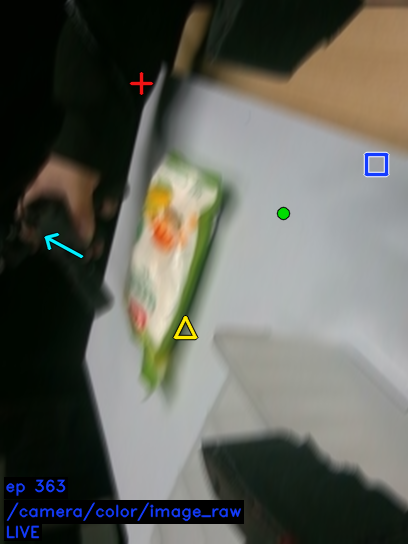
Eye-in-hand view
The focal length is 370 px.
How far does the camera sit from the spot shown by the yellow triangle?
around 36.0 centimeters

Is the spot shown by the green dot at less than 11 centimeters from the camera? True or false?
false

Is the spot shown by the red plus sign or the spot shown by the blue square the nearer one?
the spot shown by the blue square

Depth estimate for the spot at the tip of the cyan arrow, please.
around 36.7 centimeters

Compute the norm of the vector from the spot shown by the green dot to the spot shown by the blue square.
around 7.2 centimeters

